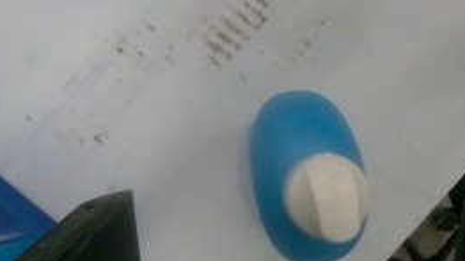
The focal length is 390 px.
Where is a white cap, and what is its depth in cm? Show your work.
Location: (327, 190)
Endpoints: (286, 182), (367, 209)
Size in the image = sqrt((367 - 286)^2 + (209 - 182)^2) = 85 px
True size: about 3.2 cm
Distance from the camera = focal length * true size / size in the image = 390 * 3.2 / 85 = 14.7 cm
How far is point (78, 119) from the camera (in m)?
0.32
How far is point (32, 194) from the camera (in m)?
0.32
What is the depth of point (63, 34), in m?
0.32
